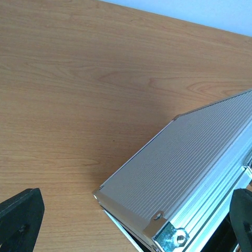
camera to the raised lid @ (x=200, y=158) distance pls
Tell me briefly.
Answer: 164mm, roughly.
If I'm looking through this camera, how far away is point (x=127, y=13)? Tell me briefly.
Answer: 489mm or so.
What's the depth to point (x=93, y=75)? Tell me briefly.
Answer: Somewhere near 414mm.
Looking at this photo, would you say point (x=193, y=22) is nearer to the camera than point (x=91, y=128)? True or false?
Answer: false
How far away does point (x=53, y=53) sit from the point where this was shot? Tell me briefly.
Answer: Approximately 410mm.
